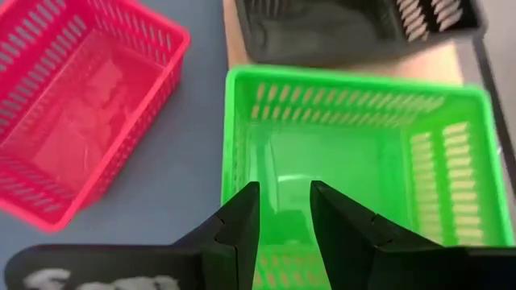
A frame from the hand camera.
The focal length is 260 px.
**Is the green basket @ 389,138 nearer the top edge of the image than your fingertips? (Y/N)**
Y

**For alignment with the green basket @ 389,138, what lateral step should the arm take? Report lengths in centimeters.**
Right: 9.5 centimeters

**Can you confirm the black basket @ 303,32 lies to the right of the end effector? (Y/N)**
Y

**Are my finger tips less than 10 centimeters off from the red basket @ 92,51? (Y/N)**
N

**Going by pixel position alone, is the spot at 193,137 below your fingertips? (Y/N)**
N

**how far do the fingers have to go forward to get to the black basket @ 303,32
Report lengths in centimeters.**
14.4 centimeters

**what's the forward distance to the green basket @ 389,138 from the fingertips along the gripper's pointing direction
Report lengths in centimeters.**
10.3 centimeters

